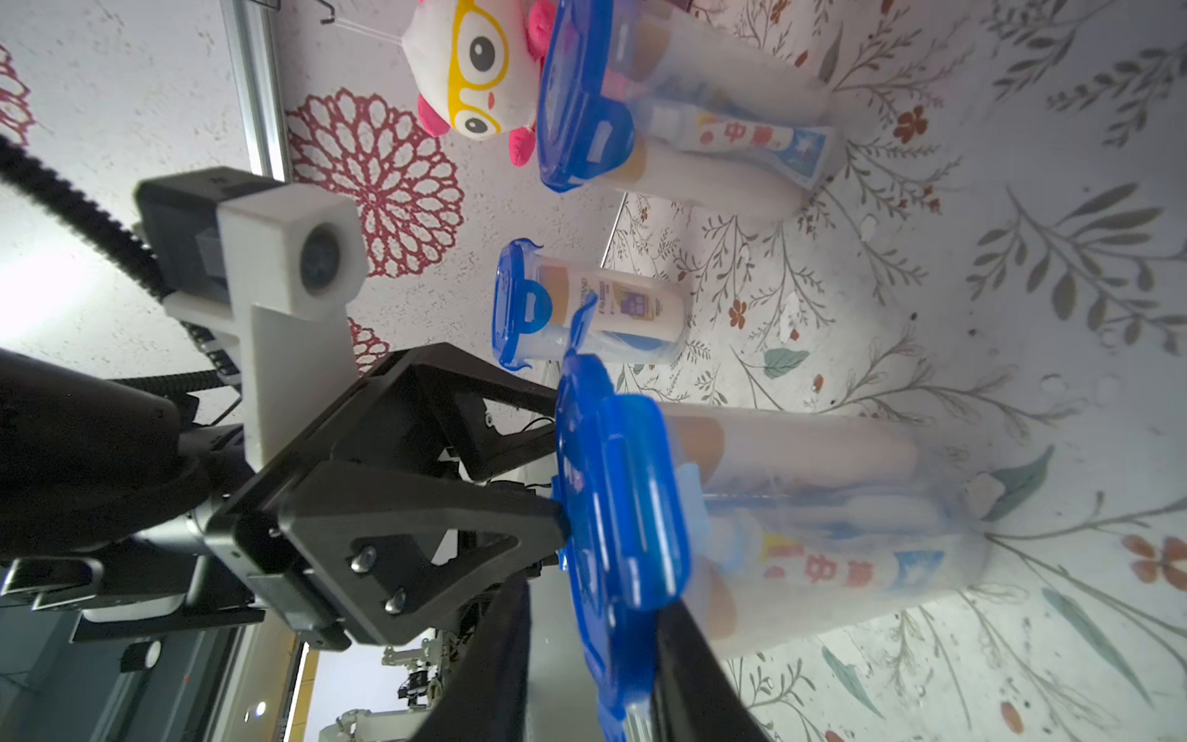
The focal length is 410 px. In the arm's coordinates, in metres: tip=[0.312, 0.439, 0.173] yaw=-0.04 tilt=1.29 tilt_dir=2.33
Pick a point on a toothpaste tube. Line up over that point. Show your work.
Toothpaste tube: pixel (855, 565)
Where the gripper would land: (852, 574)
Error right in the picture ~ -0.003 m
Error up in the picture ~ 0.002 m
Picture right, in the arm's axes = (cos(yaw), sin(yaw)) = (cos(-0.04), sin(-0.04)) = (0.999, -0.040)
Picture up, in the arm's axes = (-sin(yaw), cos(yaw)) = (0.040, 0.999)
Move = error right * picture right + error up * picture up = -0.003 * (0.999, -0.040) + 0.002 * (0.040, 0.999) = (-0.003, 0.002) m
New position = tip + move = (0.312, 0.439) + (-0.003, 0.002) = (0.309, 0.441) m
Length of the move = sqrt((-0.003)**2 + 0.002**2) = 0.004 m
Lined up before the move (within 0.02 m)? 0.004 < 0.02, so yes
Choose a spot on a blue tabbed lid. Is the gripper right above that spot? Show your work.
Blue tabbed lid: pixel (617, 515)
Where the gripper would land: (852, 574)
Error right in the picture ~ 0.014 m, after correcting for the viewing angle (in raw pixels, the point is left of the landing spot)
Error up in the picture ~ 0.019 m
Picture right, in the arm's axes = (cos(yaw), sin(yaw)) = (cos(-0.04), sin(-0.04)) = (0.999, -0.040)
Picture up, in the arm's axes = (-sin(yaw), cos(yaw)) = (0.040, 0.999)
Move = error right * picture right + error up * picture up = 0.014 * (0.999, -0.040) + 0.019 * (0.040, 0.999) = (0.015, 0.018) m
New position = tip + move = (0.312, 0.439) + (0.015, 0.018) = (0.327, 0.457) m
Length of the move = sqrt(0.015**2 + 0.018**2) = 0.023 m
Lined up (within 0.02 m)? 0.023 >= 0.02, so no
